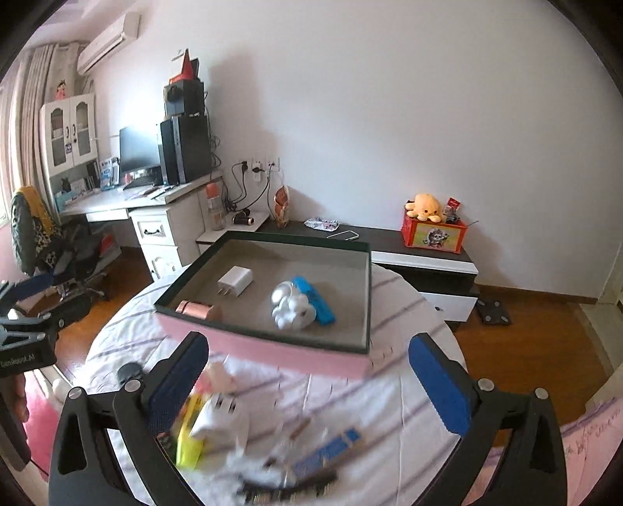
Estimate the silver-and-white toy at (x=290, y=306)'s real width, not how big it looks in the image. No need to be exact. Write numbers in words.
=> Five centimetres
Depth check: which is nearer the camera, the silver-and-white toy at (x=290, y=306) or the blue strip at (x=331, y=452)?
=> The blue strip
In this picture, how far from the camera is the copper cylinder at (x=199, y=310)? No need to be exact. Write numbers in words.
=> Twenty-eight centimetres
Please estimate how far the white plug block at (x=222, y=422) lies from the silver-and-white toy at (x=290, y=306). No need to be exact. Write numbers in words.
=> Sixteen centimetres
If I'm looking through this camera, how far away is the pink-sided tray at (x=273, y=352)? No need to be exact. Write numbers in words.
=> Twenty-five centimetres
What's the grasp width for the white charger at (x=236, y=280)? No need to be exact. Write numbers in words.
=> Six centimetres
